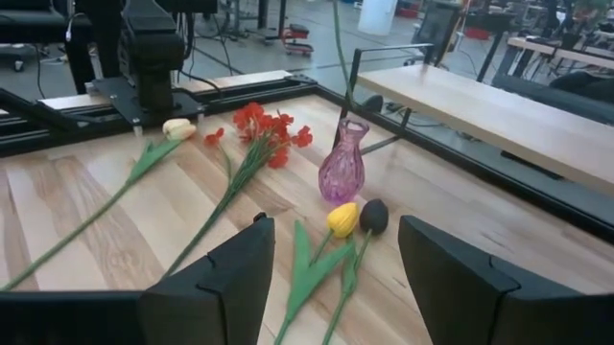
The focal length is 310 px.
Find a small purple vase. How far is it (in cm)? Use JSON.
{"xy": [342, 169], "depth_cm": 39.4}
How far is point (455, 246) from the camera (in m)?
0.079
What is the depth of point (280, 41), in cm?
469.3
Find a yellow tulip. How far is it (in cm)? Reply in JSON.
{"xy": [342, 219], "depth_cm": 35.8}
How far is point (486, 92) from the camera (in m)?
0.446
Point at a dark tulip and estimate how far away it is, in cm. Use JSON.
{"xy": [374, 215], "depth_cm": 37.4}
